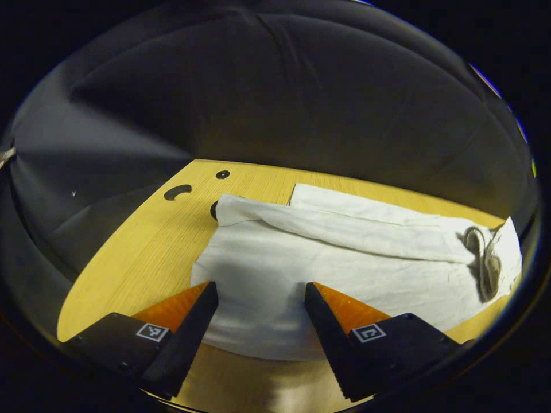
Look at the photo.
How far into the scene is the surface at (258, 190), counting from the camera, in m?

Depth: 0.265 metres.

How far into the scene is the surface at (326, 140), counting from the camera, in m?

Depth: 0.223 metres.

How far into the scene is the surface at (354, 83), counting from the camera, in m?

Depth: 0.143 metres.

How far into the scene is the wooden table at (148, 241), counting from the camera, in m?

Depth: 0.185 metres.

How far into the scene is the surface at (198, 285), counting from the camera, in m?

Depth: 0.133 metres.

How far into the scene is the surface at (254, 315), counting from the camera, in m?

Depth: 0.130 metres.

